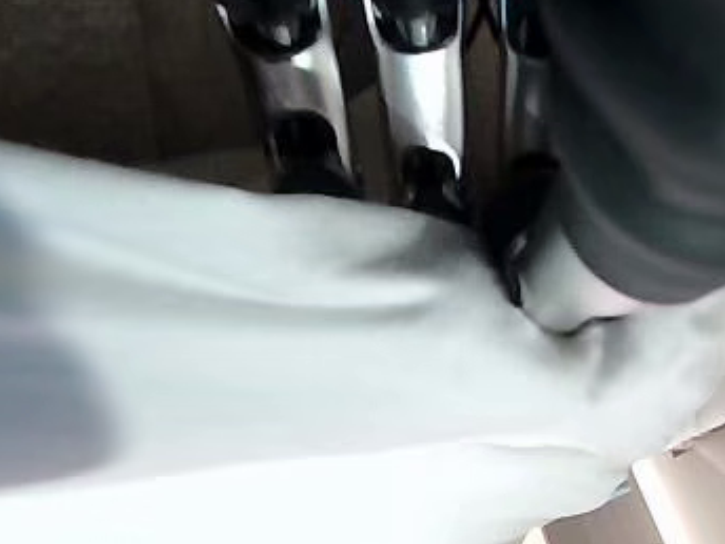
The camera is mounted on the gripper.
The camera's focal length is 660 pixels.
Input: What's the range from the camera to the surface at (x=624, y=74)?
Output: 3.4 inches.
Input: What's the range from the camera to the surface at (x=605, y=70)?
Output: 3.4 inches.
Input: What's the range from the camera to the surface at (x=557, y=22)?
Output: 3.5 inches.
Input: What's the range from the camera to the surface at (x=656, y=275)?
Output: 4.5 inches.
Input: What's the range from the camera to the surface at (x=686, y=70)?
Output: 3.2 inches.
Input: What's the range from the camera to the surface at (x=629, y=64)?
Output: 3.3 inches.
